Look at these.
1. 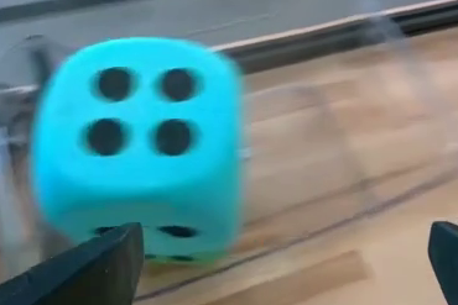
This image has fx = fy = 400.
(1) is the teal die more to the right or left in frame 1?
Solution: Left.
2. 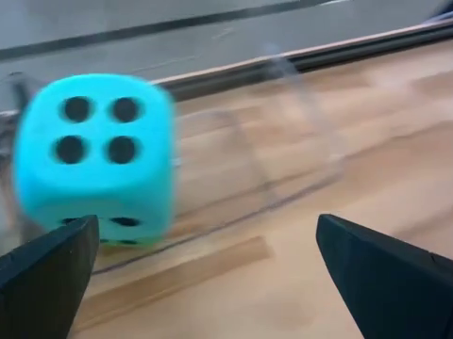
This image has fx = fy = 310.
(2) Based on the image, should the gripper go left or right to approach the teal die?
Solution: Left.
